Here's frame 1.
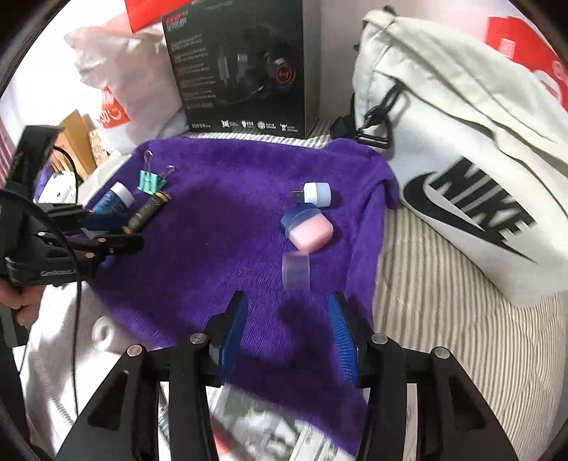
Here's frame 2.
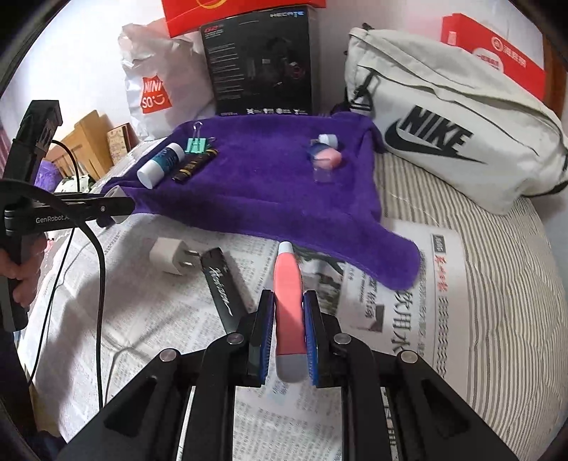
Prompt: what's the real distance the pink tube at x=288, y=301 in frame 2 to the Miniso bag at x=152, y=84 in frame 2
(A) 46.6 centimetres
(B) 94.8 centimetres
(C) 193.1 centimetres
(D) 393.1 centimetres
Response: A

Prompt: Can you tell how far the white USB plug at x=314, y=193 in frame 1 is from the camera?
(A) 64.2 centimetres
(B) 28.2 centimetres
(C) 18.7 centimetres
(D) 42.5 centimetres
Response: C

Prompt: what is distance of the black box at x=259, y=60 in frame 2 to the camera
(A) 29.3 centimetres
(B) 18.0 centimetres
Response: A

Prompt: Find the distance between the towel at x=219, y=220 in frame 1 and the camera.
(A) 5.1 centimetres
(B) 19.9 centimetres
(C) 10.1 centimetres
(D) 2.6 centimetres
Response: B

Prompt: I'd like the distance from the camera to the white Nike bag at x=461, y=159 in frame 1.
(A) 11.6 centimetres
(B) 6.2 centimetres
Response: A

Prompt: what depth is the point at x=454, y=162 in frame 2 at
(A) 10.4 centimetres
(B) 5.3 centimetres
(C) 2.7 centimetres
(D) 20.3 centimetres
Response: D

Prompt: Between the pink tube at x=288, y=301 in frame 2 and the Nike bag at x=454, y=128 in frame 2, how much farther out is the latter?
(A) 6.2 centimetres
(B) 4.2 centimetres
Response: A

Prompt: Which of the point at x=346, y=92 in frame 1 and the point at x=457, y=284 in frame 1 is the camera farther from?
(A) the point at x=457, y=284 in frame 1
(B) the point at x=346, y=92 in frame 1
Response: B

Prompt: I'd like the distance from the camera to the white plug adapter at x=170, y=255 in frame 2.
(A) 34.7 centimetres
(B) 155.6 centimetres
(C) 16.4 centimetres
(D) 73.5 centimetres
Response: C

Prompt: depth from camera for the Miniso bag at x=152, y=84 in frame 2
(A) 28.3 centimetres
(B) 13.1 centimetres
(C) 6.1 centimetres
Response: A

